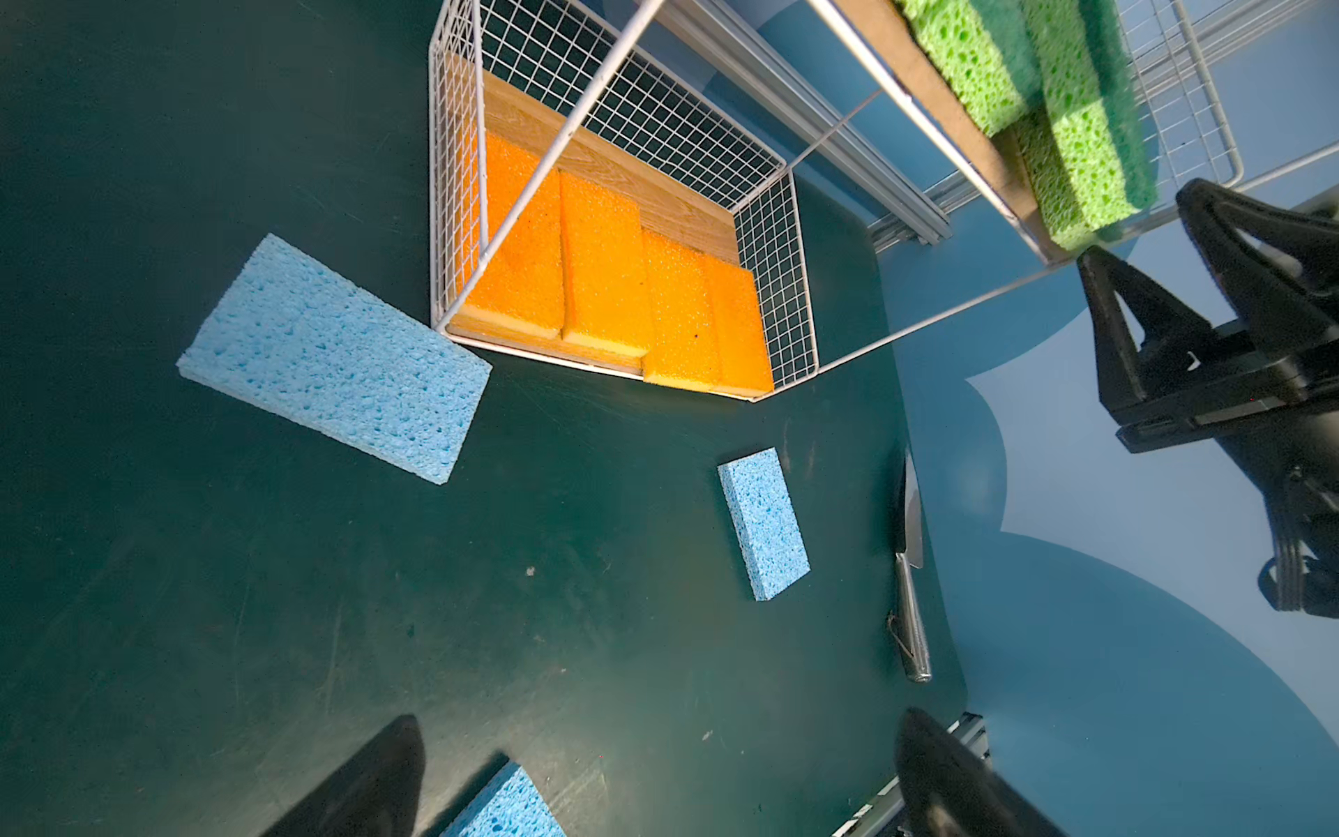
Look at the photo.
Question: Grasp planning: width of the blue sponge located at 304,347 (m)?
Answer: My estimate is 0.072 m.

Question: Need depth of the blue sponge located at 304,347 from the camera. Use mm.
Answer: 227 mm, roughly.

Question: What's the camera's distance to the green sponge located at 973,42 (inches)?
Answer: 5.8 in from the camera.

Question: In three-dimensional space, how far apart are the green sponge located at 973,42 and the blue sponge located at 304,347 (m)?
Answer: I get 0.292 m.

